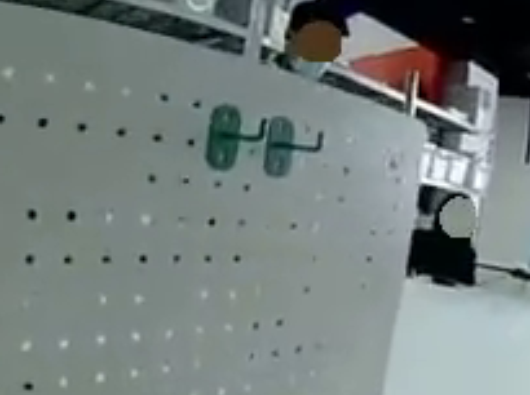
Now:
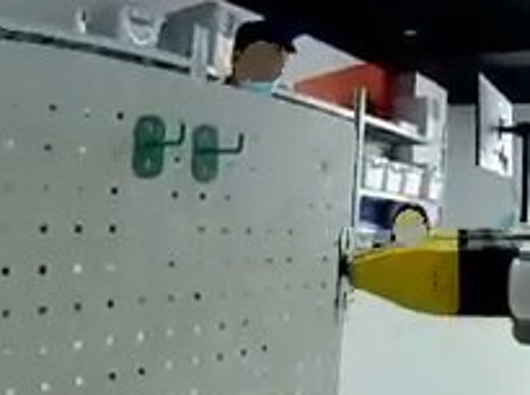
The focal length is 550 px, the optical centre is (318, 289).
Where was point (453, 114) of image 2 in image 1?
[504, 106]
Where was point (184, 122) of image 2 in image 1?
[264, 117]
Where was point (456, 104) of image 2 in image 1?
[507, 95]
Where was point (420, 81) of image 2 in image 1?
[473, 70]
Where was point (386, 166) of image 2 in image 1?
[433, 152]
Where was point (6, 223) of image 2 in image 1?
[70, 210]
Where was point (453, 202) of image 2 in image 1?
[498, 195]
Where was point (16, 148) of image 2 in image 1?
[85, 132]
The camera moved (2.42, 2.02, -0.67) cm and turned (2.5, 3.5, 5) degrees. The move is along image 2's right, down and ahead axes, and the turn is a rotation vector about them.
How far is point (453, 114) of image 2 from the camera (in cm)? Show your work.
In image 1: (504, 106)
Lens distortion: too large to triangulate
Depth ~ 575.8 cm
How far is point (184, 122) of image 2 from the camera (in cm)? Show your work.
In image 1: (264, 117)
Lens distortion: too large to triangulate
Depth ~ 38.3 cm
